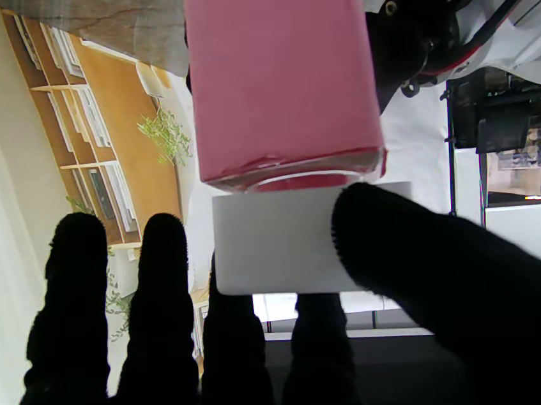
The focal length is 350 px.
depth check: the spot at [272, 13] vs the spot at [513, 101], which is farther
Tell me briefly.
The spot at [513, 101] is the farther one.
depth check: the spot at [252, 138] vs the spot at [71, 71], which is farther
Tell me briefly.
The spot at [71, 71] is the farther one.
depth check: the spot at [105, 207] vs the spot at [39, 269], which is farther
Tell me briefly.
The spot at [105, 207] is the farther one.
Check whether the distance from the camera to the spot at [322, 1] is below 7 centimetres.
No
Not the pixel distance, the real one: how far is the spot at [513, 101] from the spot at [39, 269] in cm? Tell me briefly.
That's roughly 460.6 centimetres.
